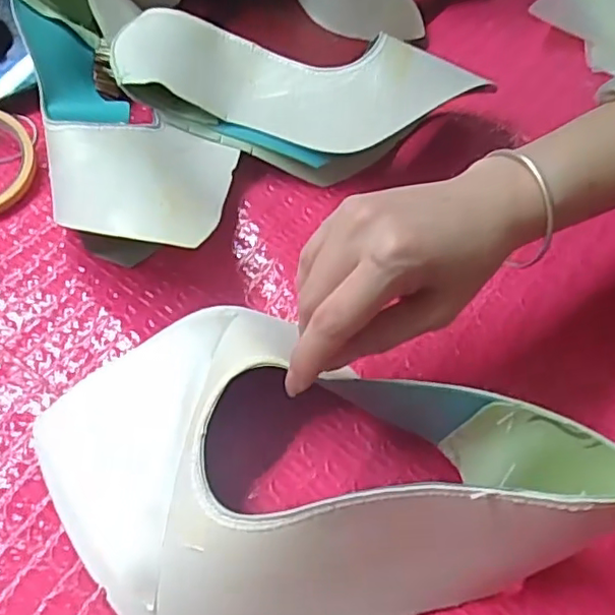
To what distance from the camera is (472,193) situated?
0.28 m

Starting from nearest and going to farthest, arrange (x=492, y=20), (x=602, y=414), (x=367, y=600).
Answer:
1. (x=367, y=600)
2. (x=602, y=414)
3. (x=492, y=20)

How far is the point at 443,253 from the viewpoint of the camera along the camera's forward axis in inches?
9.93

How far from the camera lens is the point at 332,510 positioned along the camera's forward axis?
26.1 centimetres

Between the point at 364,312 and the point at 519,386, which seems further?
the point at 519,386

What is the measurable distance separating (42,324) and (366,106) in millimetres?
244

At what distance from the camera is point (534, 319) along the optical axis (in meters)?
0.39

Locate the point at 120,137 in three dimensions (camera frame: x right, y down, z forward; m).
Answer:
(-0.114, -0.104, 0.368)

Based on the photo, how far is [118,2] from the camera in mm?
431

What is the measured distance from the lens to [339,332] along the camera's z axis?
253mm

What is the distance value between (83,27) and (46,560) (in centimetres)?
35.5

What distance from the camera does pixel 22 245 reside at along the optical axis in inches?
15.29

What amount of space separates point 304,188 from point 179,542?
9.88 inches

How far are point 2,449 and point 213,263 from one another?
0.16 meters

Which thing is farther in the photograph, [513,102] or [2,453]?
[513,102]

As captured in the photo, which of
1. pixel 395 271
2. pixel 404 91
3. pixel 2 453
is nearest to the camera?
pixel 395 271

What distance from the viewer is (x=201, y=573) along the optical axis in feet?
0.86

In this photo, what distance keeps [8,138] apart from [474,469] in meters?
0.38

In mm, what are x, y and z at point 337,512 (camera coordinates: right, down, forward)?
(12, 84, 261)

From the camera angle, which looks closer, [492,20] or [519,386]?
[519,386]

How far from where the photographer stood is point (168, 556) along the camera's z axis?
0.27 metres

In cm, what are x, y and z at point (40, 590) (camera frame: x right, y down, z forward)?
(-12.1, 12.7, 28.1)

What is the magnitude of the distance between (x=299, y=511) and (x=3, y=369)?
18.8cm
